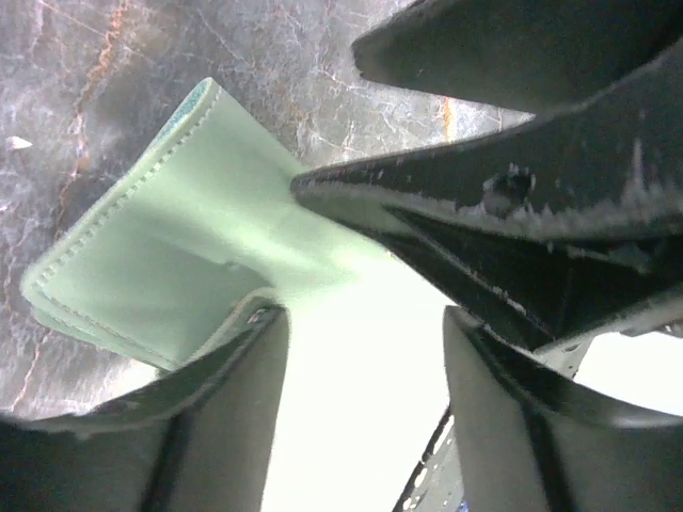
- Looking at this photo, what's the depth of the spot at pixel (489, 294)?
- about 11.3 centimetres
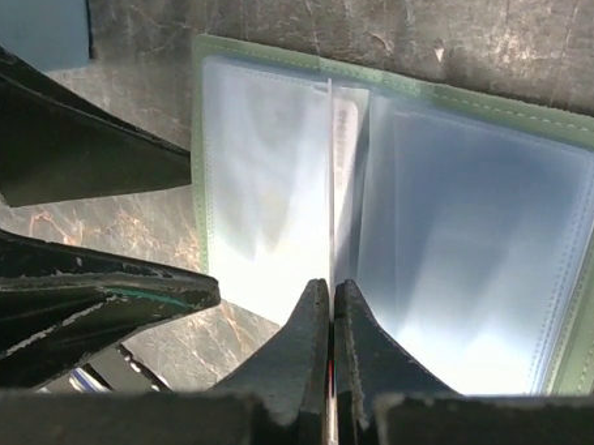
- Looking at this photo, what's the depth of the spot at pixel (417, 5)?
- about 14.8 centimetres
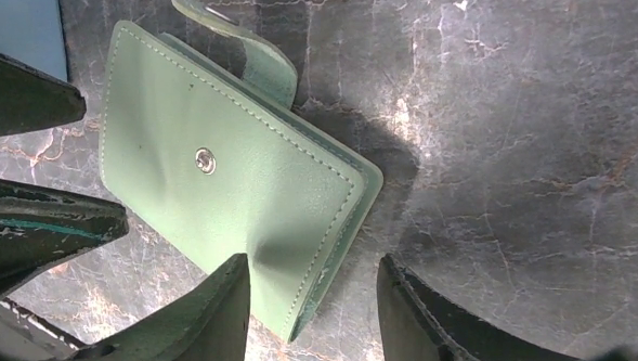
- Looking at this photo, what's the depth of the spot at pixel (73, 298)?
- about 27.0 centimetres
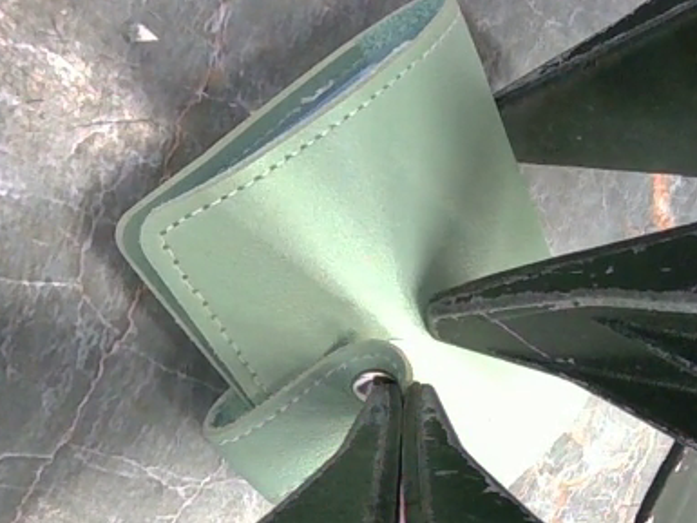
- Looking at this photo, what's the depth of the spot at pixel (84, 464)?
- about 14.1 centimetres
